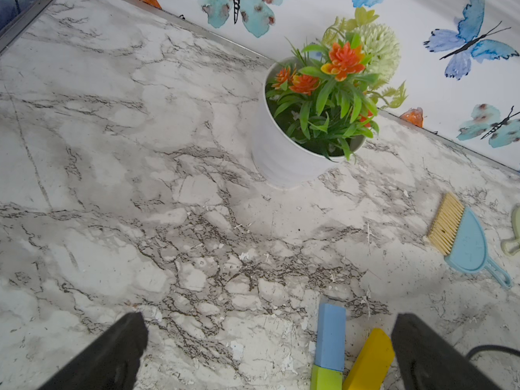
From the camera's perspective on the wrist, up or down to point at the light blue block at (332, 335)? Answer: down
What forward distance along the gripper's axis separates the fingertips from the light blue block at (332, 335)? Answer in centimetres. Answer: 12.3 centimetres
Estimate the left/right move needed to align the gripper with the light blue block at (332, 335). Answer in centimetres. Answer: 7.3 centimetres to the right
